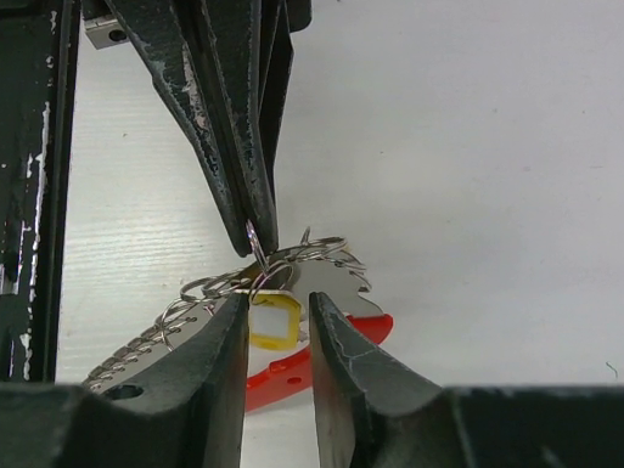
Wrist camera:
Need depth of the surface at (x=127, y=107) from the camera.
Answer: 29.4 cm.
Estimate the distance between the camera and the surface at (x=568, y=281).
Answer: 28.1 cm.
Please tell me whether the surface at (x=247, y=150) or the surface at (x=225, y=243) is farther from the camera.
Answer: The surface at (x=225, y=243).
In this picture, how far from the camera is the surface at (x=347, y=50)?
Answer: 31.6 cm.
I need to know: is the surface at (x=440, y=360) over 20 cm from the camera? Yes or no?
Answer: Yes.
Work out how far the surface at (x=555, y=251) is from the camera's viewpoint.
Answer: 28.6 cm.
